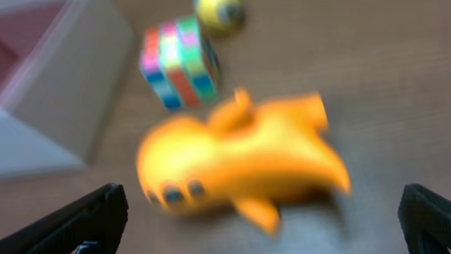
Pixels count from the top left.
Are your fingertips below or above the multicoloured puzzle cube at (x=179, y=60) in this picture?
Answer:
Below.
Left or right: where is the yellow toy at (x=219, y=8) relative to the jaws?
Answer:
Left.
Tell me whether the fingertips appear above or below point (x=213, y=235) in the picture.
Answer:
Above.
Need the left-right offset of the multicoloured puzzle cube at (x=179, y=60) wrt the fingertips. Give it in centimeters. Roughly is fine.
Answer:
7 centimetres left.
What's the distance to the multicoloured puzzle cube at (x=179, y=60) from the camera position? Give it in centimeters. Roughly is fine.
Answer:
25 centimetres.
